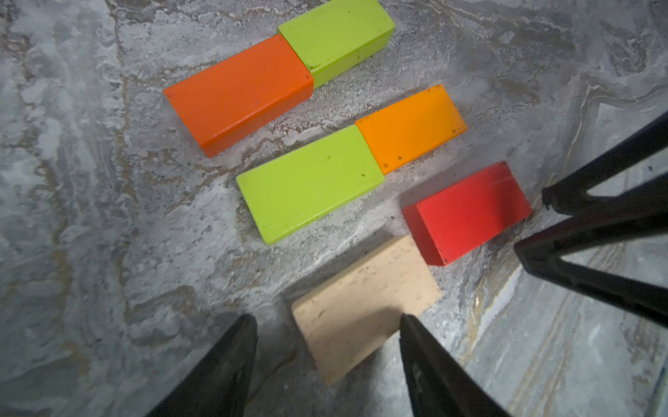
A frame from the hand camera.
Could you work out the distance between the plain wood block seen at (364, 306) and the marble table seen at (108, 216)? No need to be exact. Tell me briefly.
I'd say 106 mm.
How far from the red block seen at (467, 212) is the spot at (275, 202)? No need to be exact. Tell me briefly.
Looks like 86 mm.
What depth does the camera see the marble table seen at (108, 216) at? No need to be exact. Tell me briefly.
It's roughly 92 mm from the lens.
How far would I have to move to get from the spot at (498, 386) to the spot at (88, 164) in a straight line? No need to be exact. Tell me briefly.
Somewhere around 202 mm.
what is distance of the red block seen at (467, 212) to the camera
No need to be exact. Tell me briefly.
Somewhere near 107 mm.
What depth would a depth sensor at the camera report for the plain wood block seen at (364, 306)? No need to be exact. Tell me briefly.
About 91 mm from the camera.
